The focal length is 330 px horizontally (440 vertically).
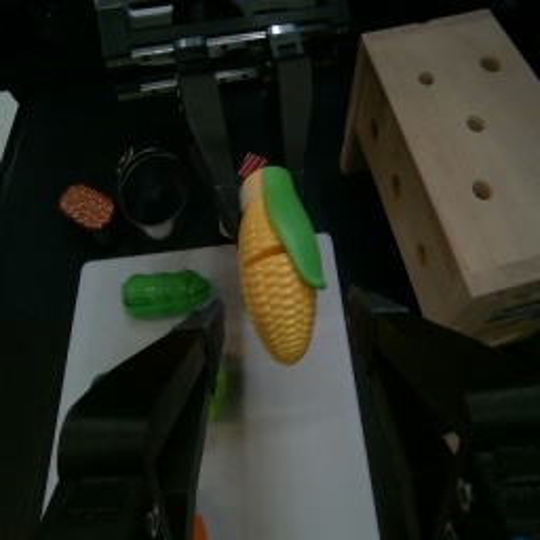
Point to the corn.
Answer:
(281, 262)

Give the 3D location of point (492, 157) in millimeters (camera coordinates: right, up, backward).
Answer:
(163, 62, -242)

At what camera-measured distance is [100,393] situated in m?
0.080

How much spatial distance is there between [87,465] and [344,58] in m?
0.539

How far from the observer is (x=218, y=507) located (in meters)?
0.266

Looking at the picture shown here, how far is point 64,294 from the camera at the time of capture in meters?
0.347

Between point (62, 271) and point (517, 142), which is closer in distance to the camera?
point (517, 142)

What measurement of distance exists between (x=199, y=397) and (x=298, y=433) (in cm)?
19.4

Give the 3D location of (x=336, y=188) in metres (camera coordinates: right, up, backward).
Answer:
(0.079, 0.072, -0.403)

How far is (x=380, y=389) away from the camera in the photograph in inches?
4.63

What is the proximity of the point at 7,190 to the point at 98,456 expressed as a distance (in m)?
0.457

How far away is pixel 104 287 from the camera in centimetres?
35.0

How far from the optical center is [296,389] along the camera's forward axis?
1.001 ft

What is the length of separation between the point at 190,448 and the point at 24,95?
1.824 feet

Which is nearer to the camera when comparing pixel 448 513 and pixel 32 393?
pixel 448 513

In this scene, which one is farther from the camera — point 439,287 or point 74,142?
point 74,142

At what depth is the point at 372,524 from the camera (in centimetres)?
26.1

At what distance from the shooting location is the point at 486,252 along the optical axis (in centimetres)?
21.2
